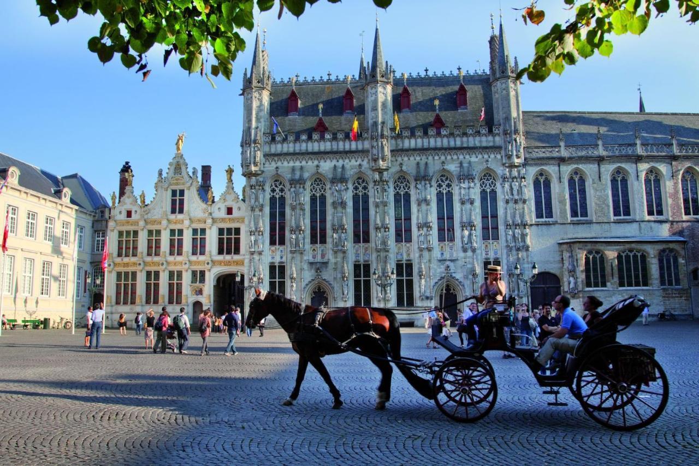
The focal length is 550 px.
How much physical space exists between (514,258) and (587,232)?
5.68m

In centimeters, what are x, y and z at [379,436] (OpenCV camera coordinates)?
(37, 251, 685)

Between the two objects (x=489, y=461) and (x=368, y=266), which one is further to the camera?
(x=368, y=266)

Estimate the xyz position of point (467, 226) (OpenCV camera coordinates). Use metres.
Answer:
(8.32, -0.46, 38.97)

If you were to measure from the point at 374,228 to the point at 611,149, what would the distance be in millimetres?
18145

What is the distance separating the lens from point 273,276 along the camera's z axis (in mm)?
39594

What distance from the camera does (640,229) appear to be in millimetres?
39031

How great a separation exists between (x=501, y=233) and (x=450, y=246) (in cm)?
363

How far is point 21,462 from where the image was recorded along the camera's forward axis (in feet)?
19.2

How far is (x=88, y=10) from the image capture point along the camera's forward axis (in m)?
4.34

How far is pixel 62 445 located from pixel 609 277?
3728cm

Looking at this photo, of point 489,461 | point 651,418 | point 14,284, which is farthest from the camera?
point 14,284

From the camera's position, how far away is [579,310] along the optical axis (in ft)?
122

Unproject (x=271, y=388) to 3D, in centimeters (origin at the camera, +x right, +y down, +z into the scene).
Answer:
(-156, 308, 1100)

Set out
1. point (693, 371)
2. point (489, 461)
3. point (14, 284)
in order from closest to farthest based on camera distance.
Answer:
point (489, 461) < point (693, 371) < point (14, 284)

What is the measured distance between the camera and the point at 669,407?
8.34 m

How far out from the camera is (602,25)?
4812mm

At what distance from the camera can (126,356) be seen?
18328 millimetres

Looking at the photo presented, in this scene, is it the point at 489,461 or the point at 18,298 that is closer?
the point at 489,461

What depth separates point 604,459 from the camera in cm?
576

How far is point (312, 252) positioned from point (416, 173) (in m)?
9.37

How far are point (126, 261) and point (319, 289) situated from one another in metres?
14.9

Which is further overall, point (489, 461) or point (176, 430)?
point (176, 430)
